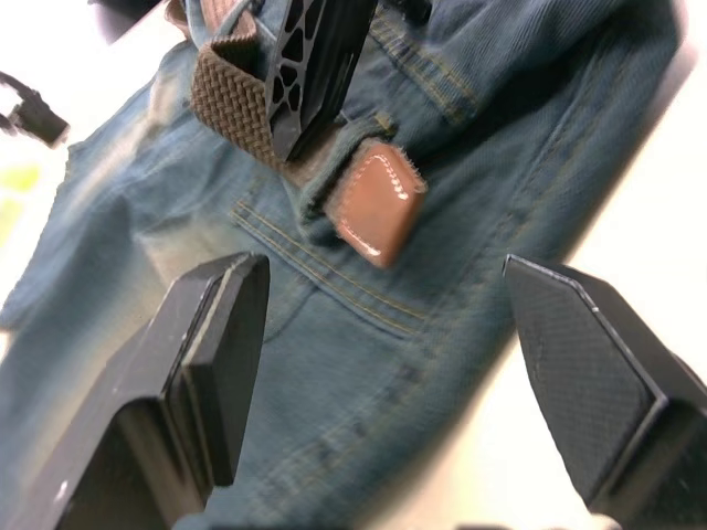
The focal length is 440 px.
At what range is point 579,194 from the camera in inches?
5.14

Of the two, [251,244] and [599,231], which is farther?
[251,244]

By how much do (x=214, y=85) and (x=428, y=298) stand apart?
5.85 inches

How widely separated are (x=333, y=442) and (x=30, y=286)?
356 mm

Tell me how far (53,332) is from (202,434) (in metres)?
0.28

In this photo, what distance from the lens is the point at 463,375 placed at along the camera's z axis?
0.12m

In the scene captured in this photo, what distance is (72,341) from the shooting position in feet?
0.88

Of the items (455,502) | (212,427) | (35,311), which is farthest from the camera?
(35,311)

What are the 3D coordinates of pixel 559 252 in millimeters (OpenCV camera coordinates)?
(61, -3, 125)

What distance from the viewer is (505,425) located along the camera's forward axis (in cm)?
10.3

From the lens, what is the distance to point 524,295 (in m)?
0.11

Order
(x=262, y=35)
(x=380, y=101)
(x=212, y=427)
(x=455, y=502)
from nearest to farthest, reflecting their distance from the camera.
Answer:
1. (x=212, y=427)
2. (x=455, y=502)
3. (x=380, y=101)
4. (x=262, y=35)

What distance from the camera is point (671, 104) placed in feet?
0.41

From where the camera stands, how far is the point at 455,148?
0.543 ft

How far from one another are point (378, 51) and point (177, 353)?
187mm

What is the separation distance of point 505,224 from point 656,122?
0.05 meters

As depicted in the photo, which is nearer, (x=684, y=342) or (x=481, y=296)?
(x=684, y=342)

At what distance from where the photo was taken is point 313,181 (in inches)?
7.09

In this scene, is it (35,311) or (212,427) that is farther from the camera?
(35,311)

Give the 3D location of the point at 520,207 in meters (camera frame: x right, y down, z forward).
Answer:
(0.054, -0.018, 0.137)

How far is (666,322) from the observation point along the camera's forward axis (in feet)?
0.28

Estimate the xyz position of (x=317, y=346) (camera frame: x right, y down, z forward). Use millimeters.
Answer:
(-12, 30, 158)

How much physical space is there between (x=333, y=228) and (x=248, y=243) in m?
0.06
